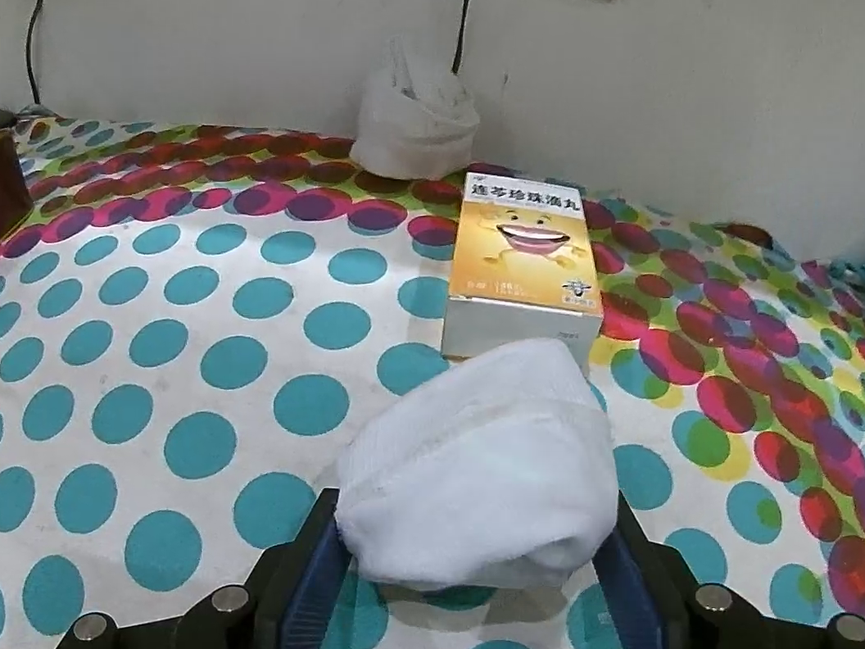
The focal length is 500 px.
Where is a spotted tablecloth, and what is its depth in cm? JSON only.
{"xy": [64, 388], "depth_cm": 14.0}
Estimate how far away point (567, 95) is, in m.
0.25
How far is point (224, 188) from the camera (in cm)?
23.3
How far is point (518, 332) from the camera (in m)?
0.16
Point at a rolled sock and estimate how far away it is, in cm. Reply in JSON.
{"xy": [486, 478], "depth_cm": 9.1}
